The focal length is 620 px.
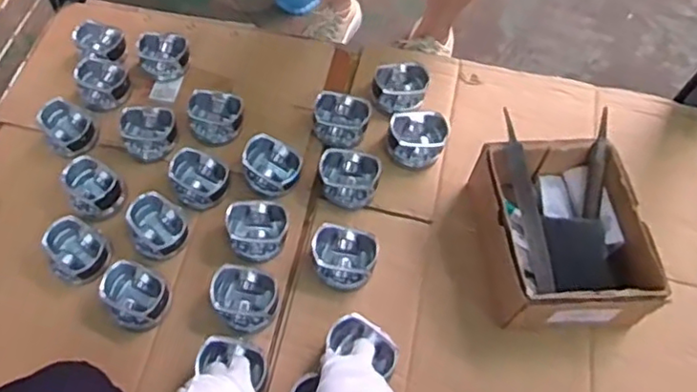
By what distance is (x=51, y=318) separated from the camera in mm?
697

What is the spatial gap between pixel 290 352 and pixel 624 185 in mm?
420

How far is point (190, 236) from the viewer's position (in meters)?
0.772

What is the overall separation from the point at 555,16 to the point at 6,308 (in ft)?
3.662

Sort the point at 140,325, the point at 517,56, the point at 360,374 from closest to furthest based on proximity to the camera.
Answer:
1. the point at 360,374
2. the point at 140,325
3. the point at 517,56

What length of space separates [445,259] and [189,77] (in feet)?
1.462

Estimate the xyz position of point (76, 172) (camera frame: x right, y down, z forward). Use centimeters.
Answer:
(-35.8, -3.0, 76.5)

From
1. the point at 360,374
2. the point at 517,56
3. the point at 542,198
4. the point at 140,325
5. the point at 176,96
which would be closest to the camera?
the point at 360,374

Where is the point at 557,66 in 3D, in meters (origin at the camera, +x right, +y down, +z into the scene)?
(0.378, -0.246, 1.210)

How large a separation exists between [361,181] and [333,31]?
1.422 feet

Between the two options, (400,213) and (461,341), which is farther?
(400,213)

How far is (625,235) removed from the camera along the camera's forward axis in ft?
2.455

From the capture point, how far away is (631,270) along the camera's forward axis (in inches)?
29.28

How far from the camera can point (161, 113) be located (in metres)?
0.813

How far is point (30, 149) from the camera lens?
791mm

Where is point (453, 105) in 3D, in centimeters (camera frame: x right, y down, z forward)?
(14.4, -13.2, 91.2)

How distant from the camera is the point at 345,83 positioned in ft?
3.008

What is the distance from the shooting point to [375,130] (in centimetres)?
87.0

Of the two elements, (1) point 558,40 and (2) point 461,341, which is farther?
(1) point 558,40

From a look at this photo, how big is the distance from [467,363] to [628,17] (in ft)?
2.851

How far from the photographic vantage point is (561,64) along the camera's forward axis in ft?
3.987

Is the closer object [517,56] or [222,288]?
[222,288]

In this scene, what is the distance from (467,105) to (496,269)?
25.0cm
